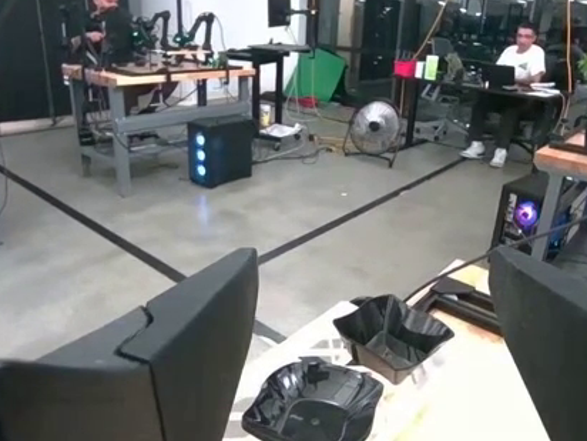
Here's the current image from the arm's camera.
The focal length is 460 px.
The gripper is lined up with the glossy black wavy-edged plate at (318, 400) once it moves 2cm left and 22cm down.
Depth-wise, along the approach, the glossy black wavy-edged plate at (318, 400) lies in front of the fingers by 19cm.
